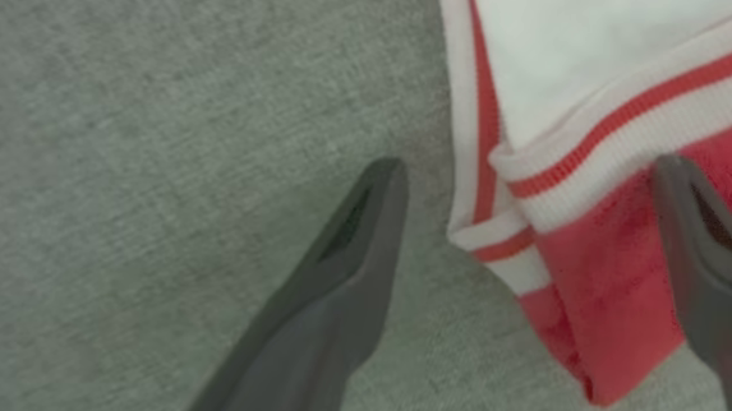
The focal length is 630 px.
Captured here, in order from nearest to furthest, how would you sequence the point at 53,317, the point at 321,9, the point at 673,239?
the point at 673,239 → the point at 321,9 → the point at 53,317

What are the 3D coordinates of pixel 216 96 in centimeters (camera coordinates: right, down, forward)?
(-2.5, -1.9, 11.3)

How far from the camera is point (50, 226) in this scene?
0.416 feet

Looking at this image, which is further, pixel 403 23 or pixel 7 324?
pixel 7 324

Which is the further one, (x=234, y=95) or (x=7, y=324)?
(x=7, y=324)

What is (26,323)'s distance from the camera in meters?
0.14

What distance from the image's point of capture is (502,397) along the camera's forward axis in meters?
0.13

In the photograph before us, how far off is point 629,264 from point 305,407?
64mm

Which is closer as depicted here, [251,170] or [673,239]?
[673,239]

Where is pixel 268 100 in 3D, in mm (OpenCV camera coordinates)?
(-16, -18, 112)

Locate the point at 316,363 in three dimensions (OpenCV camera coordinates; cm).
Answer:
(-0.5, 1.8, 7.6)

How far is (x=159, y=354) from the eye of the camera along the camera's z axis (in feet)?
0.44

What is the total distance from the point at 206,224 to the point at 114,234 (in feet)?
0.06

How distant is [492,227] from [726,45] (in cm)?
5.1

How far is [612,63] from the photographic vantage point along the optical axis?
0.313 feet

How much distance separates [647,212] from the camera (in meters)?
0.10

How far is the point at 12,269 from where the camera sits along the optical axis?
0.432 ft

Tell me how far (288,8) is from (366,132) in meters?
0.02

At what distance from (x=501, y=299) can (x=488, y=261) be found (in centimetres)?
1.2

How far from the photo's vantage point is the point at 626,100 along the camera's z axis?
9.6 cm

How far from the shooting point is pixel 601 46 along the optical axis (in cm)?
9.5

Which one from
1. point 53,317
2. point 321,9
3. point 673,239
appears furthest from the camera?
point 53,317
